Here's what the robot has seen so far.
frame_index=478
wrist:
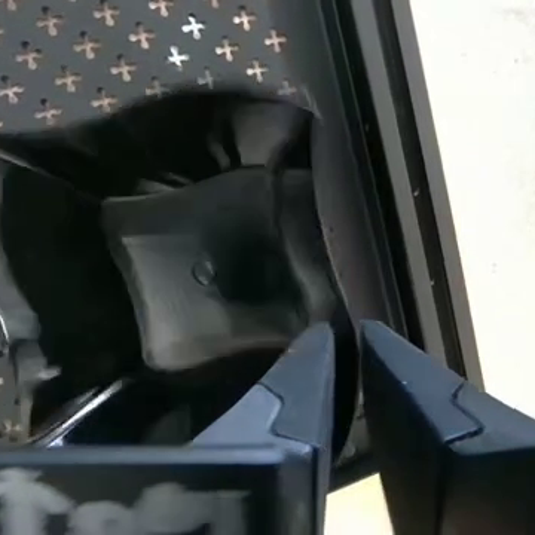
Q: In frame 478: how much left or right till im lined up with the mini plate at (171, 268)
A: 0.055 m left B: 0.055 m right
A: A
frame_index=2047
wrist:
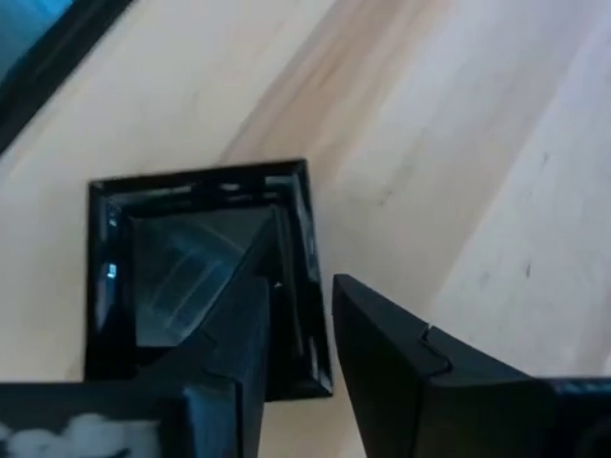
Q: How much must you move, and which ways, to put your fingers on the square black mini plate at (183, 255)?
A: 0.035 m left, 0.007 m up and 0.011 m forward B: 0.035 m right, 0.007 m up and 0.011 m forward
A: A
